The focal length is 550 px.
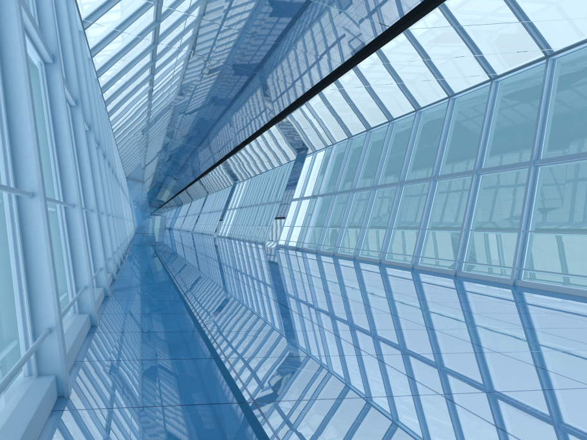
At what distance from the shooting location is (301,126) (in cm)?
1643

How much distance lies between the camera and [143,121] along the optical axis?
19232mm

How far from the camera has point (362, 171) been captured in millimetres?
39279

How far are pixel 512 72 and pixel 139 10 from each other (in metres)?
8.42

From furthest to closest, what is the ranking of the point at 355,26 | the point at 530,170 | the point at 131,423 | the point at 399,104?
the point at 399,104
the point at 530,170
the point at 355,26
the point at 131,423

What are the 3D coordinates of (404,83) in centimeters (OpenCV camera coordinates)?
(244, -289, 1174)

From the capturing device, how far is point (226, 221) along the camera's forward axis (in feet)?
141

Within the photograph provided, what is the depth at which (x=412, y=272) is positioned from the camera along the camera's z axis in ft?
42.8

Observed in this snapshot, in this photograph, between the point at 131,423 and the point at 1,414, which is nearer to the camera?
the point at 131,423

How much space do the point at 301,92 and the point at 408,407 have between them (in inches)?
356

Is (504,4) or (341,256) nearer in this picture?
(504,4)

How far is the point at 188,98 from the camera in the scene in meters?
14.3

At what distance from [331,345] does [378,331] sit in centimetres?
83

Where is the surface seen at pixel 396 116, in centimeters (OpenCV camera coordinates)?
(335, -324, 1768)

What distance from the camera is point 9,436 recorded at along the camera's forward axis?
224 cm

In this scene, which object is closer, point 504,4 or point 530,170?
point 504,4

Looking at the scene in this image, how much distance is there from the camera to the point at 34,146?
2976mm

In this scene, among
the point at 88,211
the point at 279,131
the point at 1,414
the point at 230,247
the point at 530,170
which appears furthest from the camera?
the point at 1,414

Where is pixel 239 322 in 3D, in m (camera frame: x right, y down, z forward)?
(-0.48, 0.87, 5.45)

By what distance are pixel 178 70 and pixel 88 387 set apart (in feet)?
31.5

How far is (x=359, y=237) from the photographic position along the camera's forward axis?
60.3 ft

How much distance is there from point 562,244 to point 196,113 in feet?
117

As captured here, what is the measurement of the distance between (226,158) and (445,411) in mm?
21879
